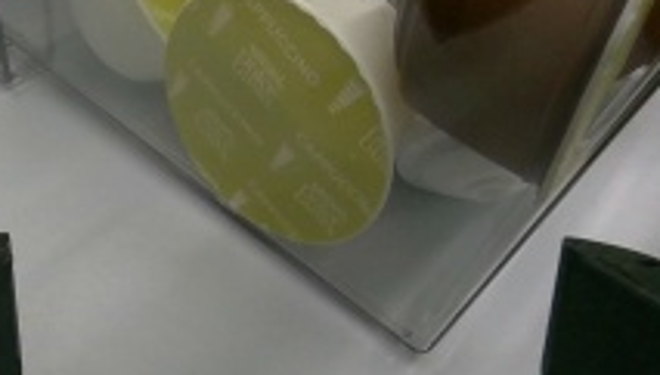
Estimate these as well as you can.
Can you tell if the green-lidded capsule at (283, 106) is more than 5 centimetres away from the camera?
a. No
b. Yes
b.
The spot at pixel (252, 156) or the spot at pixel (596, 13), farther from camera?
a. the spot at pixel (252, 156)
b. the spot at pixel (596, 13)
a.
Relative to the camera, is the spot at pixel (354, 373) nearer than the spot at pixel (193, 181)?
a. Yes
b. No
a.
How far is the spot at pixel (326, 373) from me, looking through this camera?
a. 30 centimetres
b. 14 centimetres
b.
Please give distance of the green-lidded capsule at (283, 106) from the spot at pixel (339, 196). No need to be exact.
2 centimetres
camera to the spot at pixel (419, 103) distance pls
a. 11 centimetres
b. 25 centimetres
a.
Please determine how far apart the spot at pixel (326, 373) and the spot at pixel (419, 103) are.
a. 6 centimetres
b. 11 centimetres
a.
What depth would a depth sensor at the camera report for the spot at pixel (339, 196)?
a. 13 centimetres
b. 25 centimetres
a.
